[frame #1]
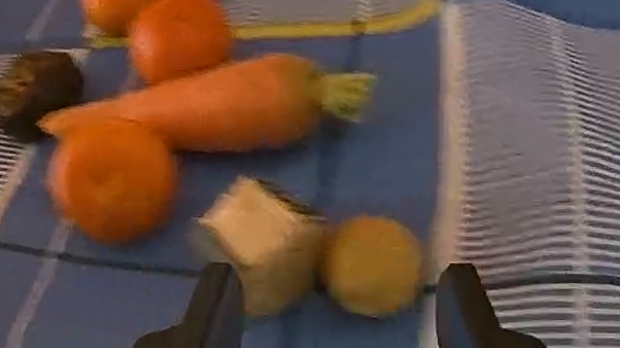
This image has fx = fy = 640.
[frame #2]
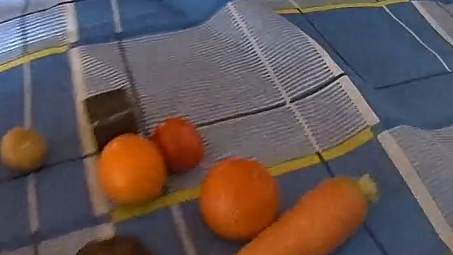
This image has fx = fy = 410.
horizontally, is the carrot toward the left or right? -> Right.
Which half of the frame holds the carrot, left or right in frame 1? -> Left.
